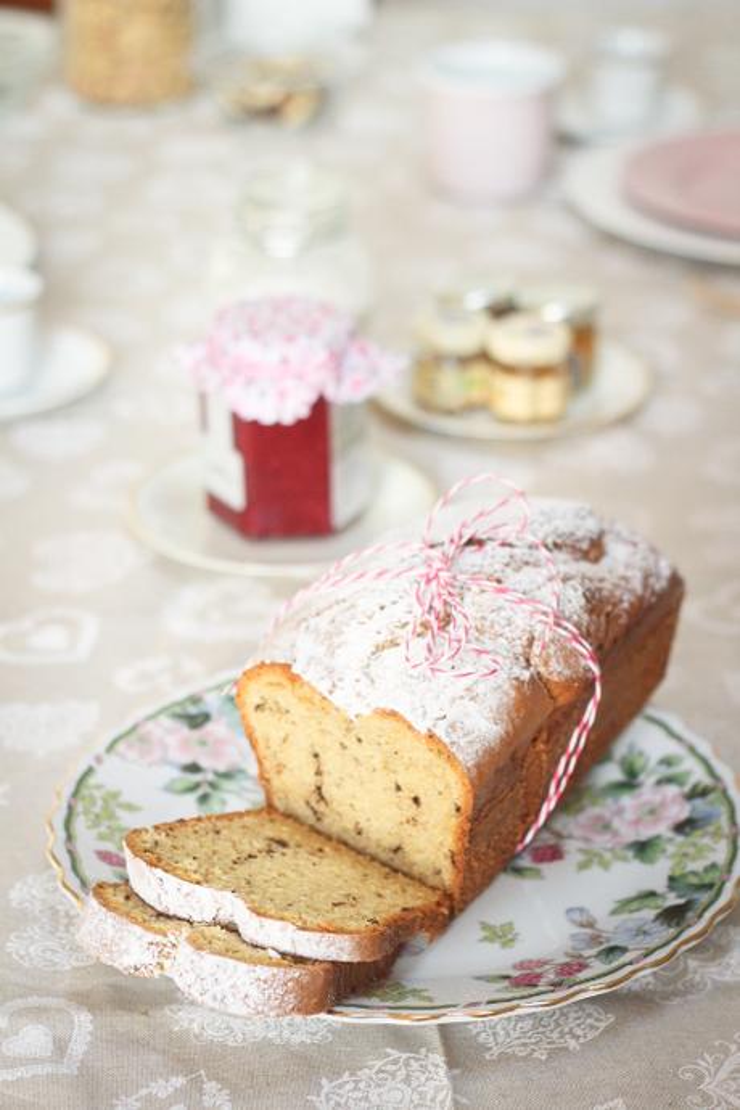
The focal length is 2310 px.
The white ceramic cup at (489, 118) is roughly 8 cm across.
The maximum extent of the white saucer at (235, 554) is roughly 14 cm.
